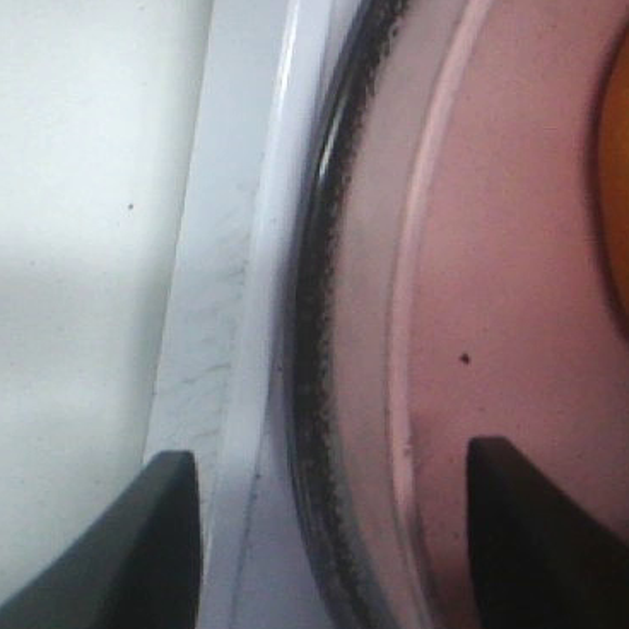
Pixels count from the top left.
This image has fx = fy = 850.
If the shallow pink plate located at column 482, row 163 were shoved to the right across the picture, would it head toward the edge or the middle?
the edge
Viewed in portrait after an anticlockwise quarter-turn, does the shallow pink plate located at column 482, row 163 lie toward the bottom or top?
top
